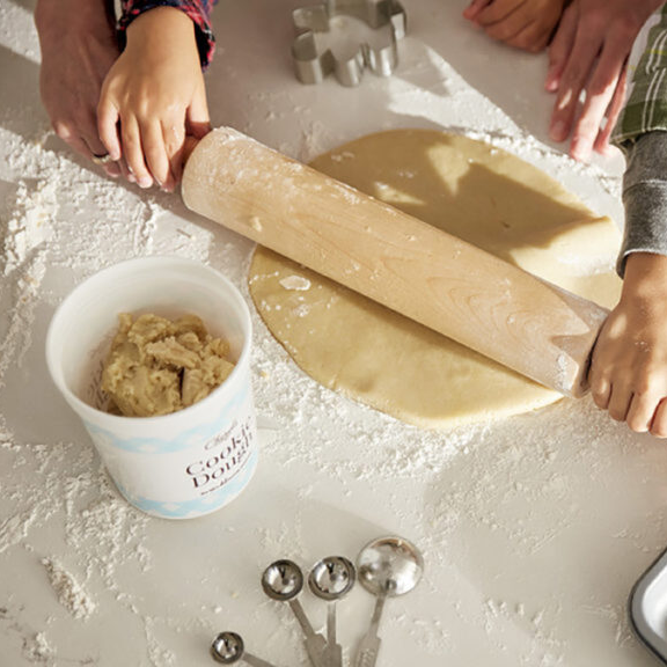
> Determine whether the dough disc is wider than 0.5 metres. Yes or no?
No
